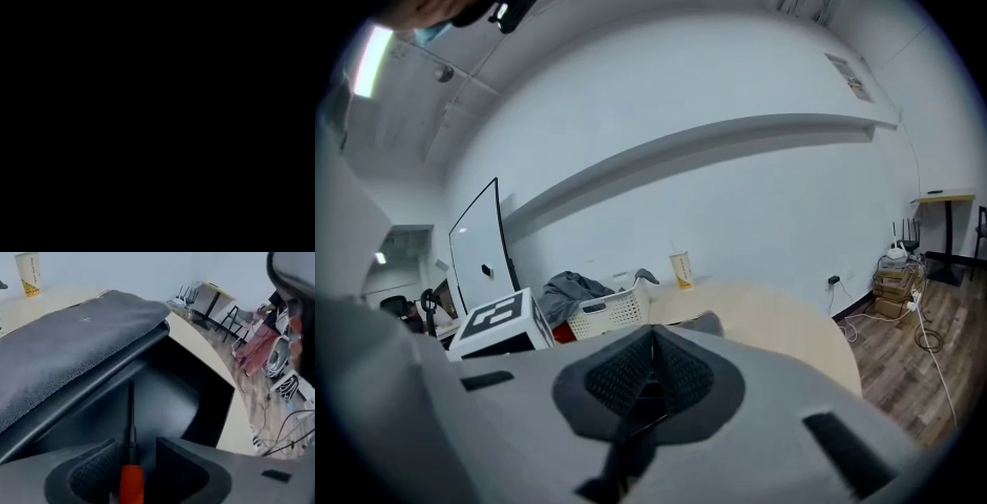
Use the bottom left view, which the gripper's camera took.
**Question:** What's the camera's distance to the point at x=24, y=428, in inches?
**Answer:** about 2.1 inches

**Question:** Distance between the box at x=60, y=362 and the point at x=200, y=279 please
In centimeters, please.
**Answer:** about 261.8 centimeters

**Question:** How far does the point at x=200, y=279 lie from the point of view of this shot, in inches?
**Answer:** about 72.5 inches

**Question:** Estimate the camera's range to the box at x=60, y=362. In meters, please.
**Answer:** about 0.073 meters

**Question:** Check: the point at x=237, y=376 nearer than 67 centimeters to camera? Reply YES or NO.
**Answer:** NO

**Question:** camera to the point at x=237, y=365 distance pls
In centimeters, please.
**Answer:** about 174.8 centimeters

